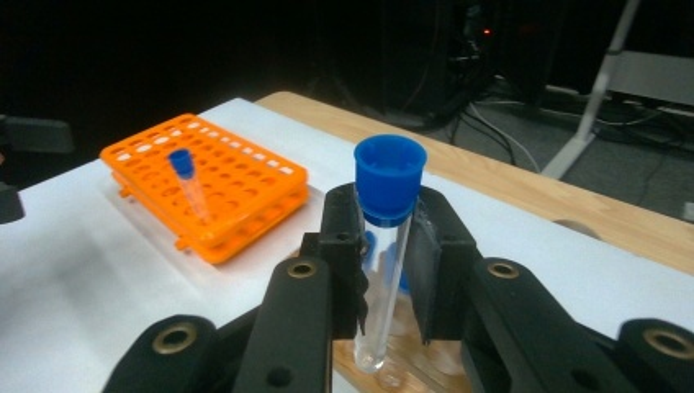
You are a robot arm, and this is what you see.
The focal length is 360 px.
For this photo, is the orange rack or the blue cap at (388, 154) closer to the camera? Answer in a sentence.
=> Comparing the orange rack with the blue cap at (388, 154), the nearer to the camera is the blue cap.
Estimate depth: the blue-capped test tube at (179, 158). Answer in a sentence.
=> The camera is separated from the blue-capped test tube at (179, 158) by 26.1 centimetres.
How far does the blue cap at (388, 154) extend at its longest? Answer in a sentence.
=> Taking its longest dimension, the blue cap at (388, 154) measures about 1.9 centimetres.
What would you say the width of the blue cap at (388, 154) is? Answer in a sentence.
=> The width across the blue cap at (388, 154) works out to 1.3 centimetres.
